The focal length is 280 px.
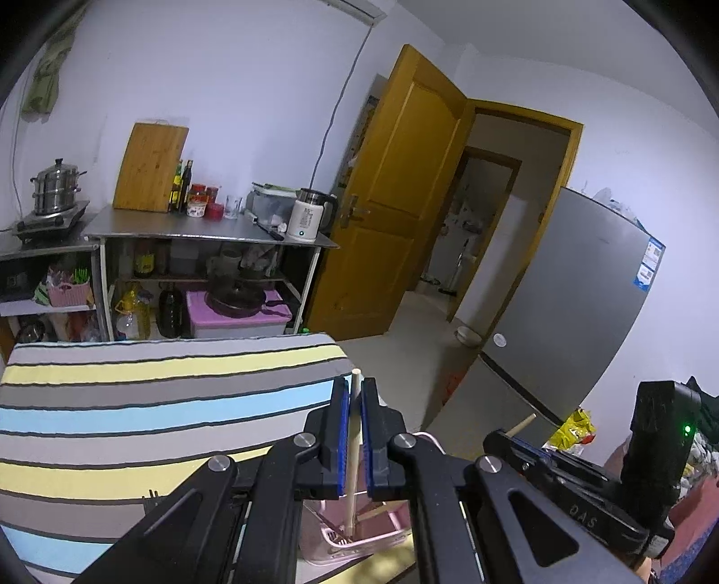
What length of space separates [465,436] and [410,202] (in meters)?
1.374

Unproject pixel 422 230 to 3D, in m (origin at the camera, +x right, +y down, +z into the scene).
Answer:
(0.466, -0.582, 1.843)

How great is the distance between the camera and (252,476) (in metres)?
0.061

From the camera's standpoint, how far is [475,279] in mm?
2843

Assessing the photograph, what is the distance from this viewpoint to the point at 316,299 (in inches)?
62.86

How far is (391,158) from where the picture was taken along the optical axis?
1342 mm

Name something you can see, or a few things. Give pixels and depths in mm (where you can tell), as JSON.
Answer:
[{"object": "striped bench", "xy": [135, 404], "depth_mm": 302}, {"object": "pink holder", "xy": [360, 535]}]

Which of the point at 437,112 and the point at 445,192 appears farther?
the point at 445,192

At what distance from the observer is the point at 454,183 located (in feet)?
9.879

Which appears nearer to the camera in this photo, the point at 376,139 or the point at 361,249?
the point at 376,139

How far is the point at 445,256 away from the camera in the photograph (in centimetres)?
368.6

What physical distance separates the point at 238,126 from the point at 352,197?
74.0cm

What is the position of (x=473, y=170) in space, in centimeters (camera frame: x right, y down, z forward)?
(149.0, -180.6, 292.0)

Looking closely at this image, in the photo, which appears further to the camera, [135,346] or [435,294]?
[435,294]

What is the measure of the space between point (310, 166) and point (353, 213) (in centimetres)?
43.4

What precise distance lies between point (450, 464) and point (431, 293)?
12.243 ft

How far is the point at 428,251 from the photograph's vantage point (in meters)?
3.296

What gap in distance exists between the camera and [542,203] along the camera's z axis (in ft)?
6.856
